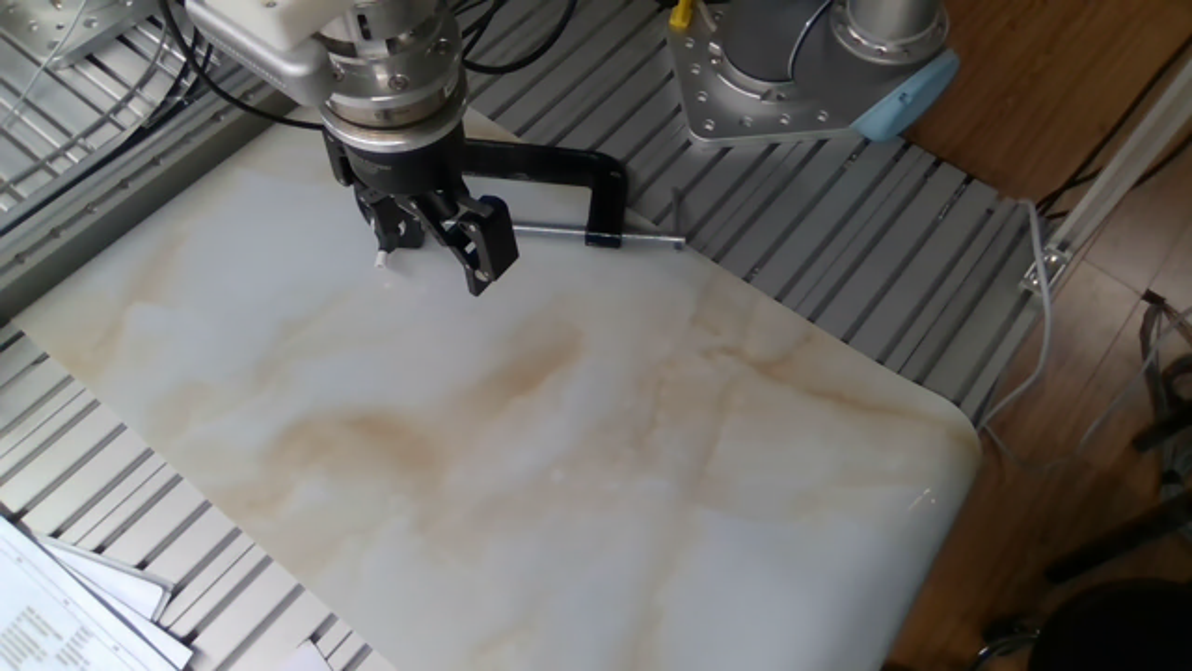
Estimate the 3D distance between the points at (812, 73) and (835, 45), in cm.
5.2
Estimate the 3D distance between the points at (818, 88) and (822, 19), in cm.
6.9
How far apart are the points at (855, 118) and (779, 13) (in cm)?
13.8
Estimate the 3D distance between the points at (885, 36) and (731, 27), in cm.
21.6
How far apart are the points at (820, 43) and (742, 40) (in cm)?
10.6
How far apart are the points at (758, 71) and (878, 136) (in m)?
0.165
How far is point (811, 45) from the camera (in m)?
0.900
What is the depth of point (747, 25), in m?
0.947
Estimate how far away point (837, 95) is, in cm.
90.3
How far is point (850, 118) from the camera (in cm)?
91.3
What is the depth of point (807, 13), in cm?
89.8
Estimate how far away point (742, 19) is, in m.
0.949
